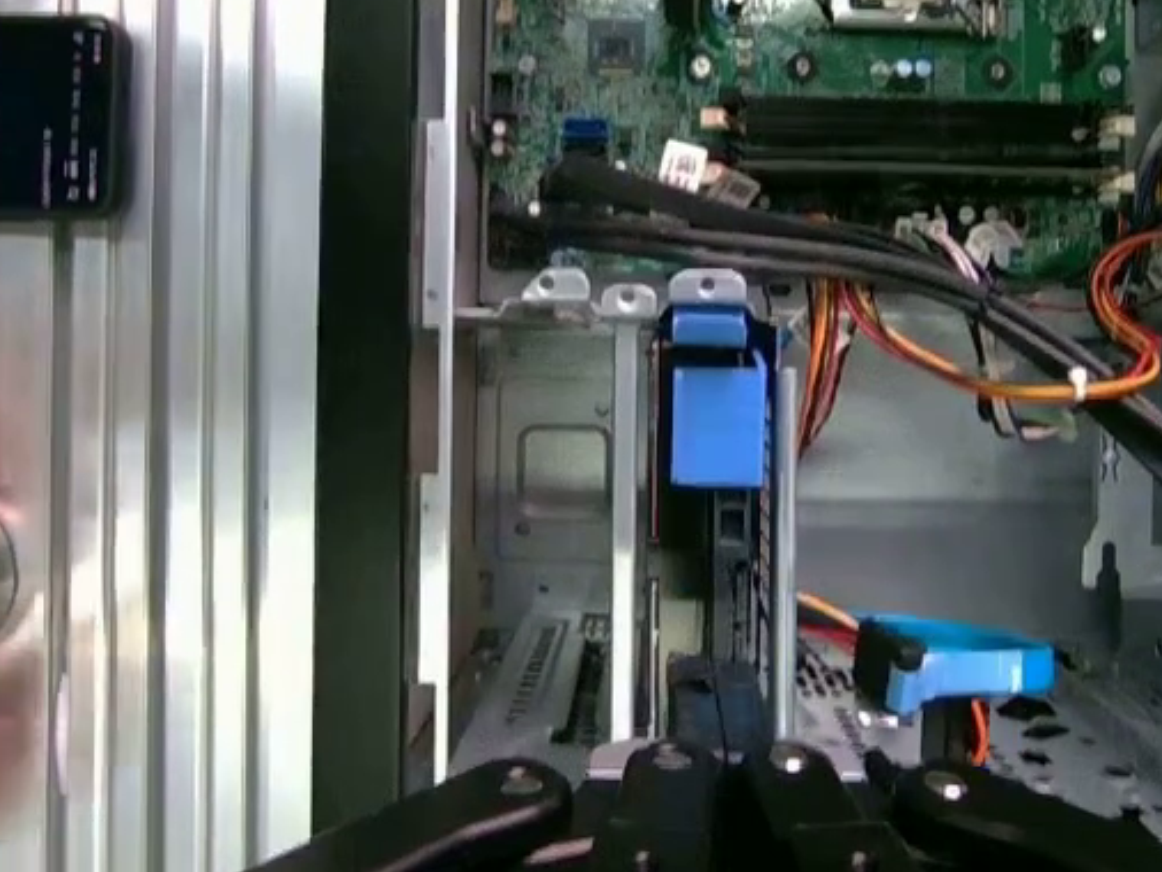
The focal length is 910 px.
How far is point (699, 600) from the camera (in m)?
0.208
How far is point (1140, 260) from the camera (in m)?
0.328
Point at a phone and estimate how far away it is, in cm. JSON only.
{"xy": [24, 90], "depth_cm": 34.9}
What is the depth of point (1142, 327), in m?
0.296
